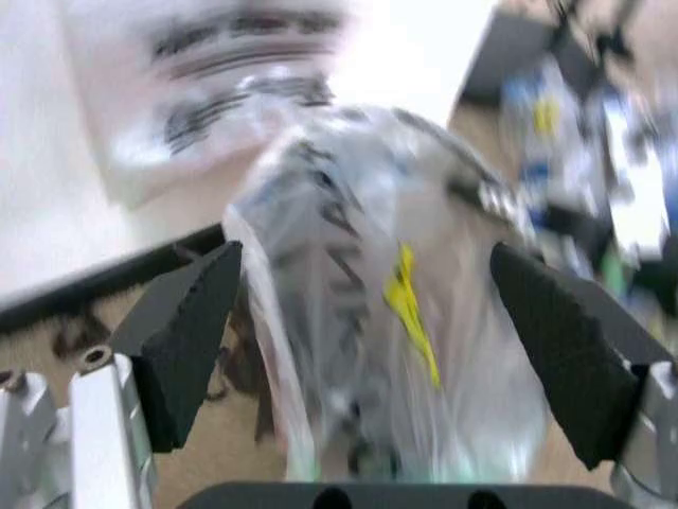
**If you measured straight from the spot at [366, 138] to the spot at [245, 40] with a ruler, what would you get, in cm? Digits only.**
18.3

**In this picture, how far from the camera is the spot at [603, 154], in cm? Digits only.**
69.0

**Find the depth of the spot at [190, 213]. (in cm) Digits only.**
51.3

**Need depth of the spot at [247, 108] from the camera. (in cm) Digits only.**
41.3

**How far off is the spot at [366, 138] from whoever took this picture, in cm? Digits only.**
28.2

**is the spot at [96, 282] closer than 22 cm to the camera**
nope

